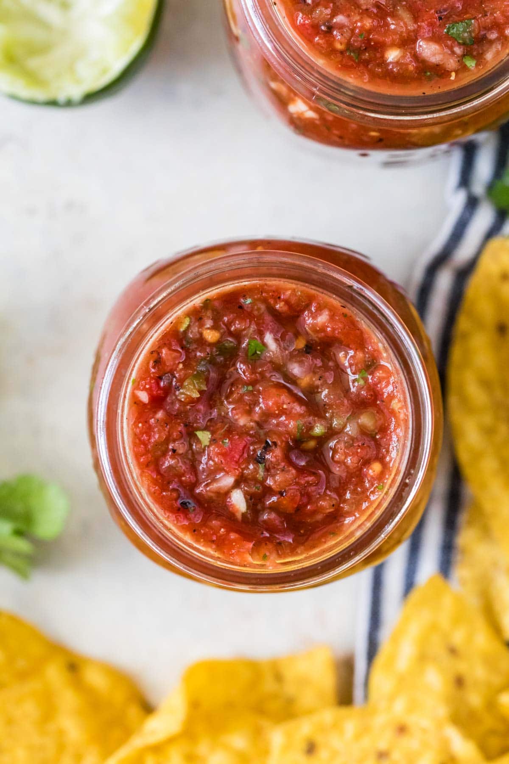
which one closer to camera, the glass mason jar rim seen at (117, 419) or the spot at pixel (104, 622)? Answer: the glass mason jar rim seen at (117, 419)
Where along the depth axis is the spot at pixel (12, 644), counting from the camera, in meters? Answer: 0.321 meters
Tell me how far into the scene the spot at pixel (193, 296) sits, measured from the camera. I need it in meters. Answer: 0.262 meters
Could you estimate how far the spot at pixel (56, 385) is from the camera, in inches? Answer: 12.9 inches
